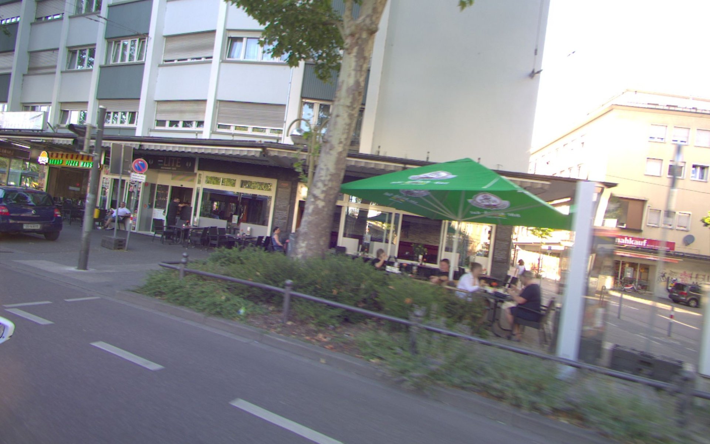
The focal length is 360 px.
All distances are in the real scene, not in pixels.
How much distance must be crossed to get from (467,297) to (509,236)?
24.5 ft

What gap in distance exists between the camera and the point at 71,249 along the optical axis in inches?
407

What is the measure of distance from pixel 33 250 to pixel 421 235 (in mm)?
14747

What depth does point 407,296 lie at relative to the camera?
511cm

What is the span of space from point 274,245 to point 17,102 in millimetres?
19085

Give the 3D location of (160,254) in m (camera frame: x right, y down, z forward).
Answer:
(-6.19, 0.69, 11.52)

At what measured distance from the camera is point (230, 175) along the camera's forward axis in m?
14.5

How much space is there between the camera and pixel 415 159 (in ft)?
42.7

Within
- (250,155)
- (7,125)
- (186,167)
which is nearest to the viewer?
(250,155)

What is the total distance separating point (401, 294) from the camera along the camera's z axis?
5211mm

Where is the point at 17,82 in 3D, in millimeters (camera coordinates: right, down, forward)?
(-18717, -7954, 20169)

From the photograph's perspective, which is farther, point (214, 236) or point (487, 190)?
point (214, 236)

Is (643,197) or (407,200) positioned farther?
(643,197)

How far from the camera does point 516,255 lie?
52.1 m

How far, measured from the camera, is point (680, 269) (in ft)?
105

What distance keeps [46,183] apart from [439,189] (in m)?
21.8

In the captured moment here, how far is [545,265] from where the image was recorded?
1658 inches

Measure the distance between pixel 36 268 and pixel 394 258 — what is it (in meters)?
10.1

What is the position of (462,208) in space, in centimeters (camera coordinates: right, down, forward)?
(223, -47, 772)

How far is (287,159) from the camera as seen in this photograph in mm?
12588

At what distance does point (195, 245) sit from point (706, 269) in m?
40.9

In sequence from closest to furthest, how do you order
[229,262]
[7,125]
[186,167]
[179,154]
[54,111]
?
[229,262] < [179,154] < [186,167] < [7,125] < [54,111]
